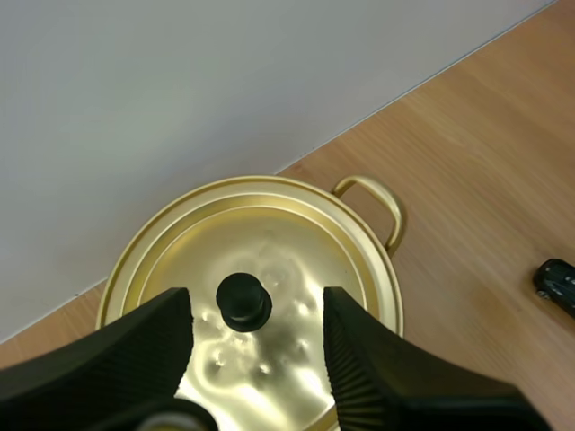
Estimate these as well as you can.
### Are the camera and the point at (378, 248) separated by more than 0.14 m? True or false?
true

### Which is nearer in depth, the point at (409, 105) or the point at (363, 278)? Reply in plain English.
The point at (363, 278).

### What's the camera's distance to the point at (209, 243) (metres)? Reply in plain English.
0.220 m, roughly.

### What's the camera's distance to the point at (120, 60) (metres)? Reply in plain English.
That's 0.160 m.

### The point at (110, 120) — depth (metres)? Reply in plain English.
Maybe 0.181 m.

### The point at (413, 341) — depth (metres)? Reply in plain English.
Its depth is about 0.255 m.

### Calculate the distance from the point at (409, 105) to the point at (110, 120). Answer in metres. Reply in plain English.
Around 0.278 m.

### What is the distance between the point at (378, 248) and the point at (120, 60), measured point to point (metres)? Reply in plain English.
My estimate is 0.167 m.

